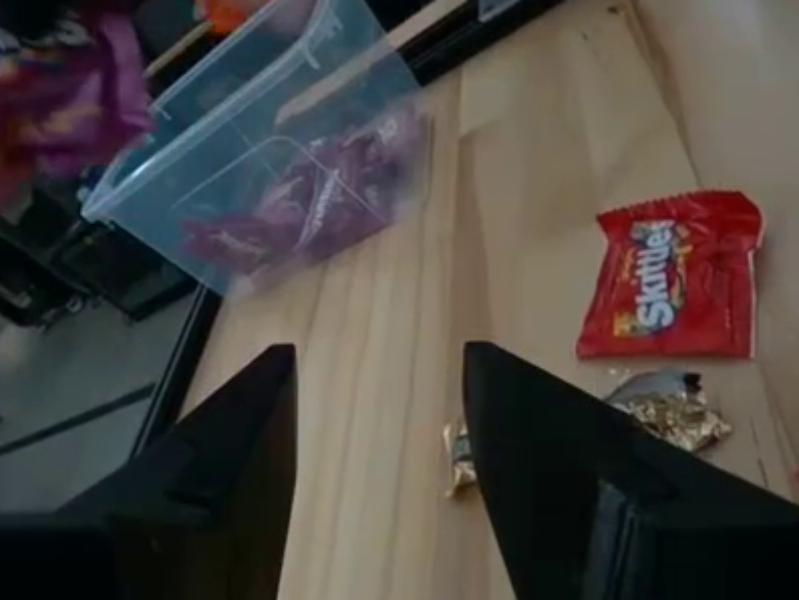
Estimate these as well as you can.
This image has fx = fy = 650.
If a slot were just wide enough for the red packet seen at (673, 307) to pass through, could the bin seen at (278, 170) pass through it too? no
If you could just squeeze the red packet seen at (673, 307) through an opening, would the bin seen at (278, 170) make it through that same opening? no
